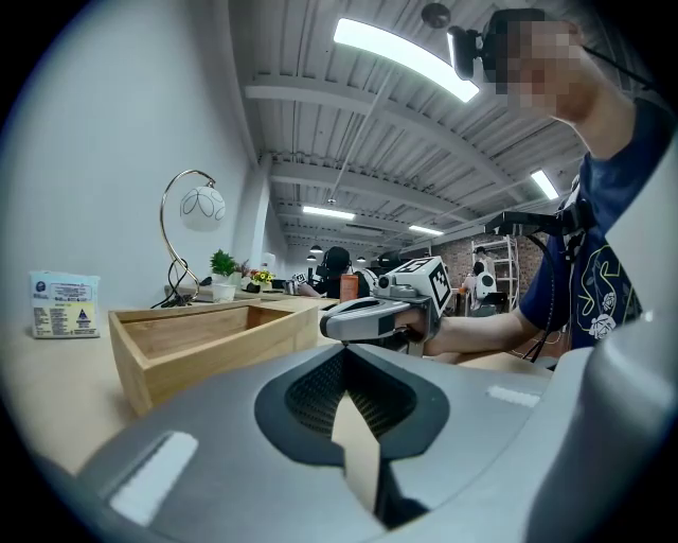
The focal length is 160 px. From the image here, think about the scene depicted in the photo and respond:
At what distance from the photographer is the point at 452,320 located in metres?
0.212

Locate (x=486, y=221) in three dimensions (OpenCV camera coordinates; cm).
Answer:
(355.5, -119.7, 301.0)

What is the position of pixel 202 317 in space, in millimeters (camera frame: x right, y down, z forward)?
(-236, 81, 218)

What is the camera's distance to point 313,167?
251.4cm

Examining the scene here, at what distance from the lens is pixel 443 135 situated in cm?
143.4

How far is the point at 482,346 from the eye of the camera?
19.9 cm

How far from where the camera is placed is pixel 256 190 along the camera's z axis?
2.100 metres

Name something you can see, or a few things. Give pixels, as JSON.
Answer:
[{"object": "box", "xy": [201, 345]}]

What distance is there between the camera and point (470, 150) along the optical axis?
152.0 cm

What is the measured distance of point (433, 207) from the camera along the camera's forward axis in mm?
3030

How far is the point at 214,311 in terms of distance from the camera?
0.794 feet
